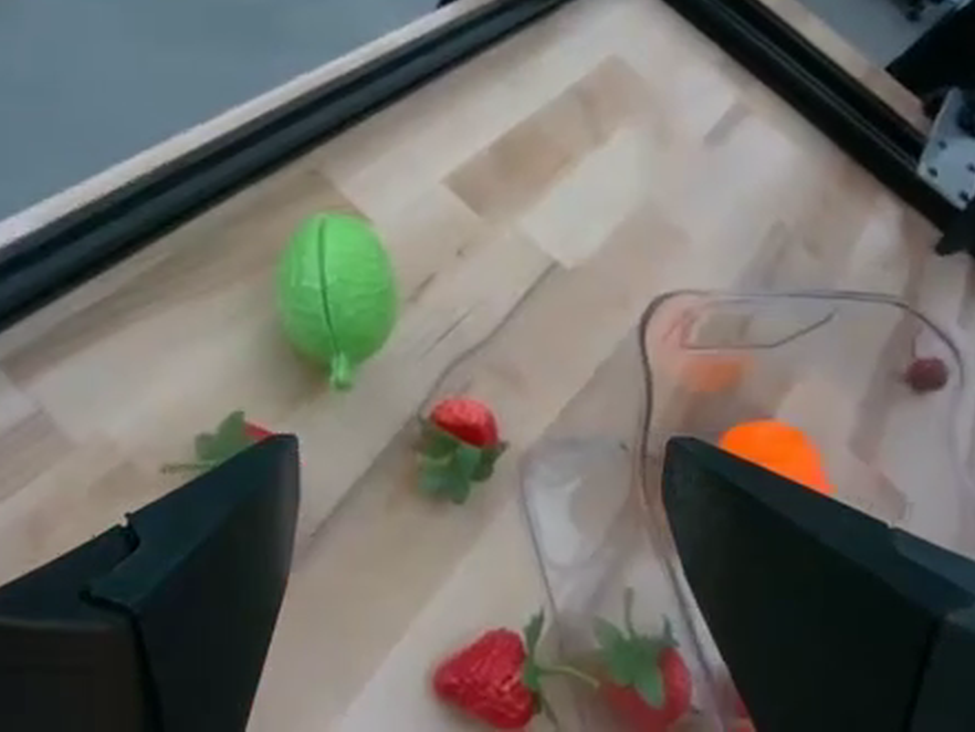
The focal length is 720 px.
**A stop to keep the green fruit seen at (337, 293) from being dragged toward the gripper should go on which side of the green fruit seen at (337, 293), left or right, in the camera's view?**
right

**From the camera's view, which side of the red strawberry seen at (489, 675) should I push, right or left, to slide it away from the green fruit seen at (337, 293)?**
left

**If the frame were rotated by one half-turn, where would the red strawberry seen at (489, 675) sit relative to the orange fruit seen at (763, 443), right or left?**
right

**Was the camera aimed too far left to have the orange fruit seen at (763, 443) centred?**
yes

